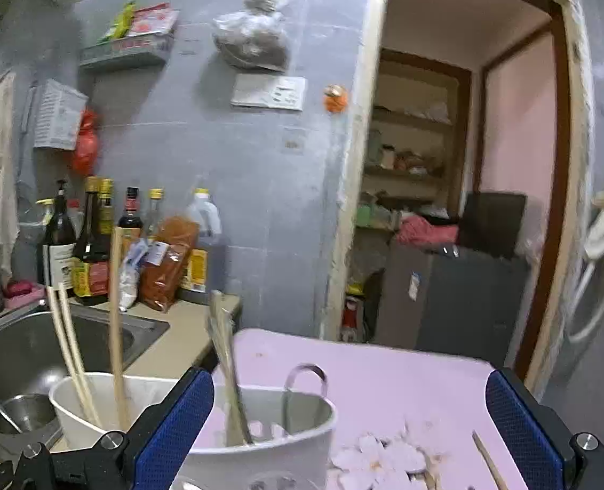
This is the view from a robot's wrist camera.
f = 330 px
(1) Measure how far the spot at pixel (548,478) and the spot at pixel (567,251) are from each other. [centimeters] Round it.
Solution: 102 cm
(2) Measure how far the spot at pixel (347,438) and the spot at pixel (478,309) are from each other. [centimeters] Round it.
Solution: 106 cm
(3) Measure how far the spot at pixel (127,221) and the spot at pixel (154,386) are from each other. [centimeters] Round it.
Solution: 63 cm
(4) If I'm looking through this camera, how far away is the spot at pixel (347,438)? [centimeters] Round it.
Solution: 31 cm
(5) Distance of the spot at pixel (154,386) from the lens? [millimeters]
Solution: 199 mm
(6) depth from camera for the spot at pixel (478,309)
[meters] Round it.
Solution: 1.14 m
